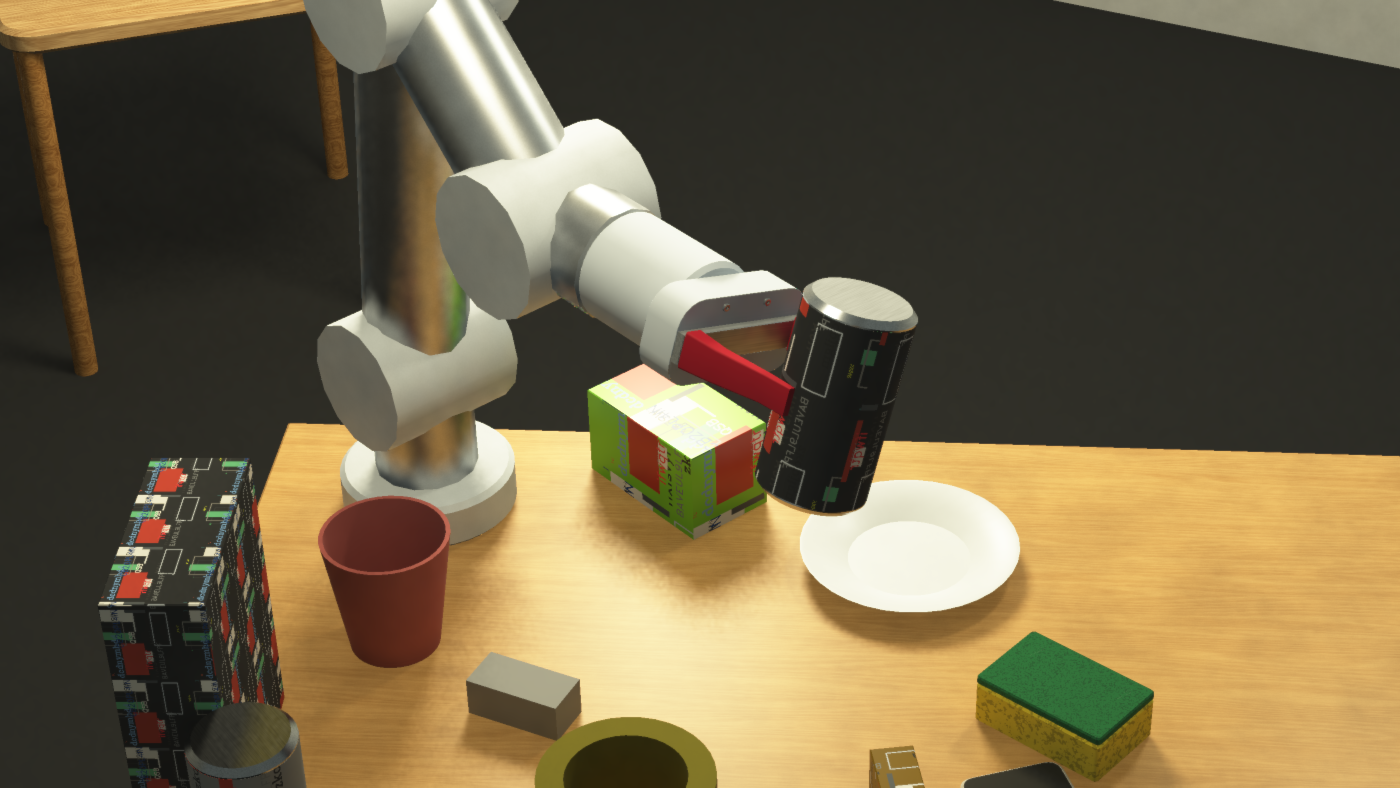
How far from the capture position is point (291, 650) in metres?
1.805

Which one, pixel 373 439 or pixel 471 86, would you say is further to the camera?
pixel 373 439

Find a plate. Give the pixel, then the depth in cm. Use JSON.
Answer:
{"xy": [912, 548], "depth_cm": 187.6}

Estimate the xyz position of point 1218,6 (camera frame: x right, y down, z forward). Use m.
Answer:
(0.756, -0.565, 3.906)

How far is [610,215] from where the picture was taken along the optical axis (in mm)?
1603

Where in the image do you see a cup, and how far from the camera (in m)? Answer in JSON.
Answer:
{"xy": [389, 600], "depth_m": 1.744}

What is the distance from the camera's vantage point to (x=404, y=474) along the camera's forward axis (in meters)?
1.891

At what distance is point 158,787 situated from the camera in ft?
5.296

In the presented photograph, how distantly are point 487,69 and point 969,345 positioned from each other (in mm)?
1668

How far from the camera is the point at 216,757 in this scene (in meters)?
1.533

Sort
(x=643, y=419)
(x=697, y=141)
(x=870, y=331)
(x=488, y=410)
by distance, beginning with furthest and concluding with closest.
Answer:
(x=697, y=141)
(x=488, y=410)
(x=643, y=419)
(x=870, y=331)

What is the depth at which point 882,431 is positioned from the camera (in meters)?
1.502

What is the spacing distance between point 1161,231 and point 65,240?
4.517 ft

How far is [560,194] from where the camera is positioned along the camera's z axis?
5.320ft

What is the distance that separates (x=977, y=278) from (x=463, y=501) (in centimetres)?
159.0

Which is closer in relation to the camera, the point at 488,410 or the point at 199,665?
the point at 199,665

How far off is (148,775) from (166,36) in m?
2.552

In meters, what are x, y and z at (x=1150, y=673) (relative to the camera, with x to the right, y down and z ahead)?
(0.297, 0.184, 1.764)

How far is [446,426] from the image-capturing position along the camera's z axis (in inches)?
73.73
